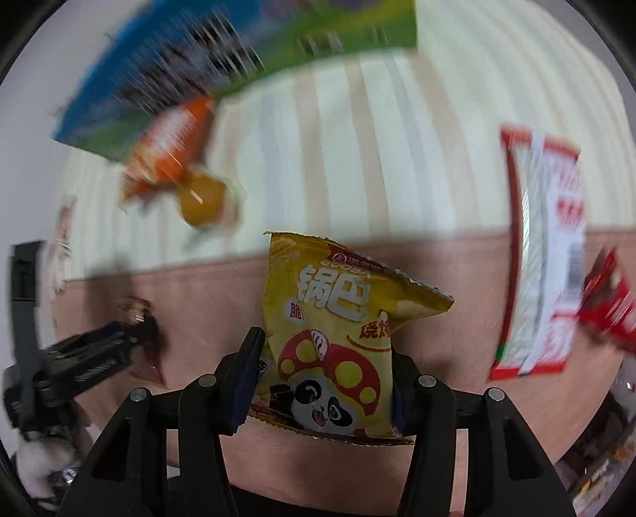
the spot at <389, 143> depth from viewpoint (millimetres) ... 115
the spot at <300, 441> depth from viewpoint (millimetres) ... 139
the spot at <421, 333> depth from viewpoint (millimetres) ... 114
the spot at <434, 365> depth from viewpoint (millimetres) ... 111
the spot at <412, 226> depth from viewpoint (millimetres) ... 112
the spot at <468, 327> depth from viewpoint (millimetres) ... 107
